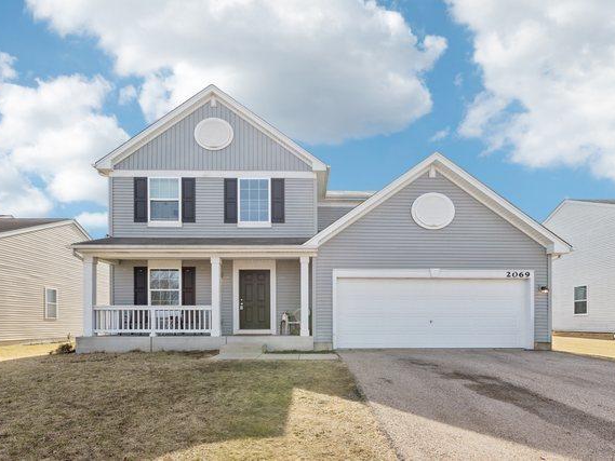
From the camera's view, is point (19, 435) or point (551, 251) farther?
point (551, 251)

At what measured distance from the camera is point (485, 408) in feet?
23.1

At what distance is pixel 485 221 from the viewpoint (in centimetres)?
1414

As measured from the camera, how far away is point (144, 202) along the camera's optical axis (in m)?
15.3

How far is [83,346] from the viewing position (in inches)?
538

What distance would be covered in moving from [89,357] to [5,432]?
6762 millimetres

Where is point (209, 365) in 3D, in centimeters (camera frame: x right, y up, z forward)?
(-219, -300, 1077)

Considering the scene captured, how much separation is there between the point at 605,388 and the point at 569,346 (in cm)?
909

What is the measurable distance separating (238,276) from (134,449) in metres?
9.77

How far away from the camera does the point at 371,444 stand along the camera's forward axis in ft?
17.6

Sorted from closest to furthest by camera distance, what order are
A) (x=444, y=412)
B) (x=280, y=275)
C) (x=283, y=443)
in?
1. (x=283, y=443)
2. (x=444, y=412)
3. (x=280, y=275)

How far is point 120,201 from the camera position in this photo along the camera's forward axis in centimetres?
1529

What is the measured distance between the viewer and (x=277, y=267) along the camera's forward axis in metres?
15.1

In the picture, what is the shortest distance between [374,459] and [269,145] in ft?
39.1

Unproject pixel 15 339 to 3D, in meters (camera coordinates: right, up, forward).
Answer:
(-11.08, -4.14, 18.48)

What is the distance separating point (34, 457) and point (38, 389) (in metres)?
3.82

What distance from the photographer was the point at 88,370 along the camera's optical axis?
413 inches

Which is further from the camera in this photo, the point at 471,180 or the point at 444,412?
the point at 471,180

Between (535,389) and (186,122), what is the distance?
40.4ft

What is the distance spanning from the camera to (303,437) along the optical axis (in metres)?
5.70

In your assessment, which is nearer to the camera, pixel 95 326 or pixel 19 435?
pixel 19 435

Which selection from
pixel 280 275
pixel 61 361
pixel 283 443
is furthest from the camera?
pixel 280 275

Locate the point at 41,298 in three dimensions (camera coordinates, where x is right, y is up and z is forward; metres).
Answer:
(-11.00, -2.82, 20.12)
